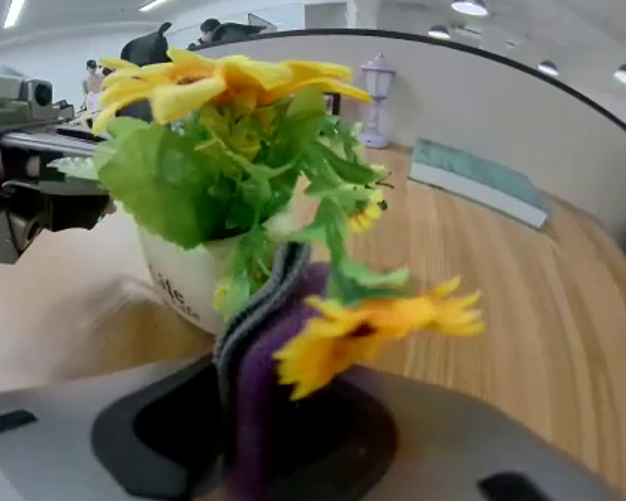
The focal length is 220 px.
What's the spatial distance between the surface at 97,225 and the surface at 87,319 (m)? Leave out the unit.
Answer: 0.152
Could you tell me how far apart the surface at 419,205 and the surface at 166,317 really are (m)? Leave out the unit.
Answer: 0.323
If you measured from the camera, would the surface at 402,62 or the surface at 419,205 be closer?
Answer: surface at 419,205
Guess how far the surface at 75,263 is from the lens. (Unit: m) Leave out the unit.
Answer: 0.156
